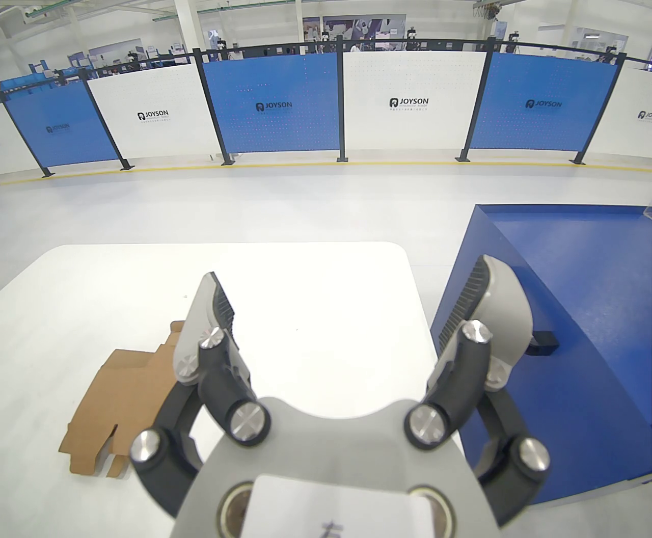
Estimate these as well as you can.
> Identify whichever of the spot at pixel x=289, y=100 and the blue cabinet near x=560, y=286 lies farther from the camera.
The spot at pixel x=289, y=100 sits farther back.
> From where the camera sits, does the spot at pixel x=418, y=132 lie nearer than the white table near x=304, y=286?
no
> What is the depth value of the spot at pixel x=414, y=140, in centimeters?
It's 287.4 centimeters away.
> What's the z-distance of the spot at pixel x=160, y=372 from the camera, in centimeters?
33.2 centimeters.
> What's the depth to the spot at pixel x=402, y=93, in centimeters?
That's 255.5 centimeters.
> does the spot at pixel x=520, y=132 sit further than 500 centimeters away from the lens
no
